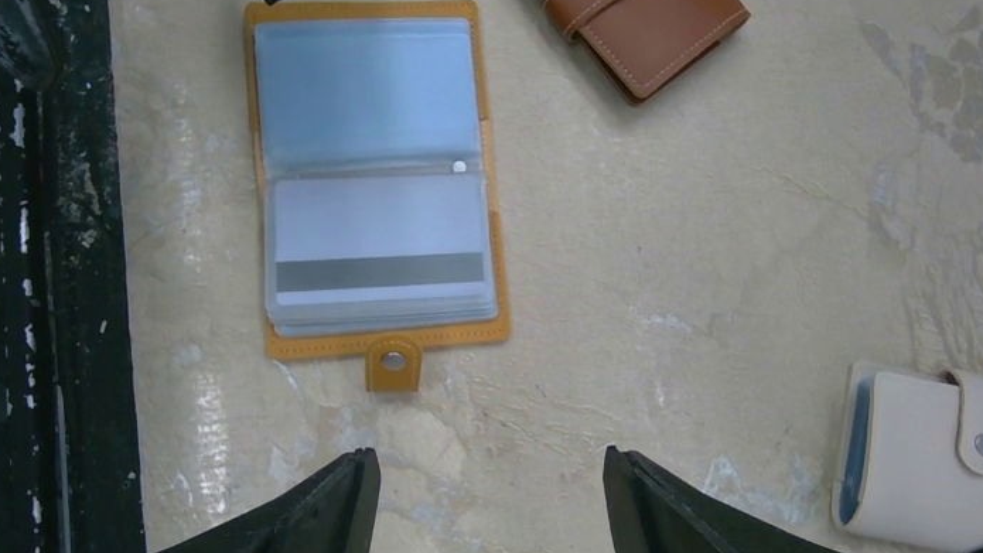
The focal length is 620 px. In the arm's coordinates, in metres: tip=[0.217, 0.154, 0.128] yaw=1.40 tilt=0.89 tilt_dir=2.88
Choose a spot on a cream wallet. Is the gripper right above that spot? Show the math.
Cream wallet: pixel (958, 458)
Going straight down, the gripper lands at: (457, 450)
Gap right in the image ≈ 0.219 m
Gap up in the image ≈ -0.006 m
Image right, in the arm's axes = (cos(yaw), sin(yaw)) = (cos(1.40), sin(1.40)) = (0.170, 0.985)
Image up, in the arm's axes = (-sin(yaw), cos(yaw)) = (-0.985, 0.170)
Move = gap right × image right + gap up × image up = 0.219 × (0.170, 0.985) + (-0.006) × (-0.985, 0.170) = (0.043, 0.215) m
Goal = tip + move = (0.217, 0.154) + (0.043, 0.215) = (0.260, 0.369) m
Length of the move = √(0.043² + 0.215²) = 0.219 m
Lined up (within 0.02 m)? 0.219 ≥ 0.02, so no
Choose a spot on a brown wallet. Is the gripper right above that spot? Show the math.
Brown wallet: pixel (649, 21)
Going straight down, the gripper lands at: (457, 450)
Gap right in the image ≈ 0.083 m
Gap up in the image ≈ 0.190 m
Image right, in the arm's axes = (cos(yaw), sin(yaw)) = (cos(1.40), sin(1.40)) = (0.170, 0.985)
Image up, in the arm's axes = (-sin(yaw), cos(yaw)) = (-0.985, 0.170)
Move = gap right × image right + gap up × image up = 0.083 × (0.170, 0.985) + 0.190 × (-0.985, 0.170) = (-0.173, 0.114) m
Goal = tip + move = (0.217, 0.154) + (-0.173, 0.114) = (0.044, 0.268) m
Length of the move = √((-0.173)² + 0.114²) = 0.207 m
Lined up (within 0.02 m)? 0.207 ≥ 0.02, so no
